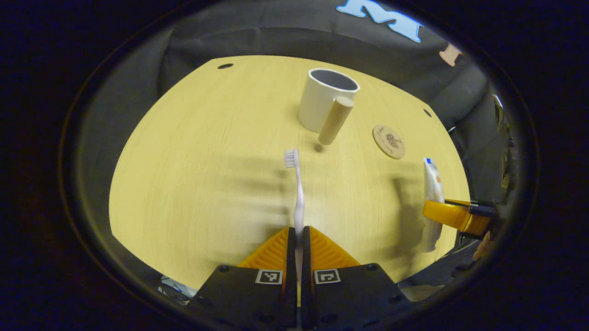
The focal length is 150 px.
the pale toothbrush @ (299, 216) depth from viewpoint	14.8 centimetres
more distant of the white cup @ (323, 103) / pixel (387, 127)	Pixel (387, 127)
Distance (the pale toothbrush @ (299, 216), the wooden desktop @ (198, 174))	16.5 centimetres
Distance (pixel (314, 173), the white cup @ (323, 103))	12.2 centimetres
